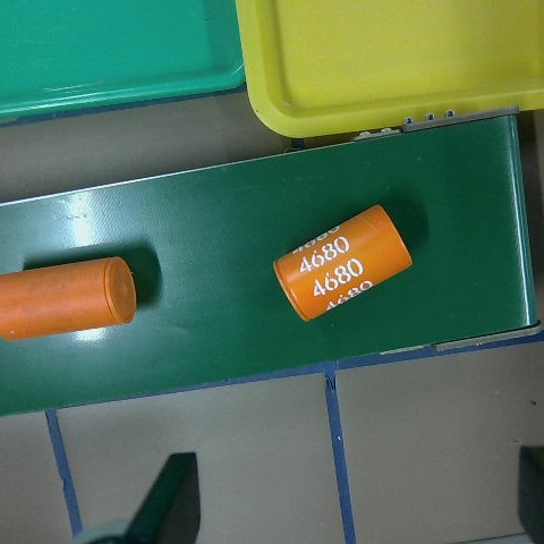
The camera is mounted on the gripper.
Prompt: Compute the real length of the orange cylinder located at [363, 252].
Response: around 8.2 cm

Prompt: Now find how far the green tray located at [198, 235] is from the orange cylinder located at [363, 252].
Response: 11.7 cm

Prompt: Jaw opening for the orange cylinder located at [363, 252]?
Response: About 4.6 cm across.

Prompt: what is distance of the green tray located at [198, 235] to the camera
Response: Looks like 36.8 cm.

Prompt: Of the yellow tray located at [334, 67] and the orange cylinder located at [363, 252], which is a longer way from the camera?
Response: The yellow tray lies farther out.

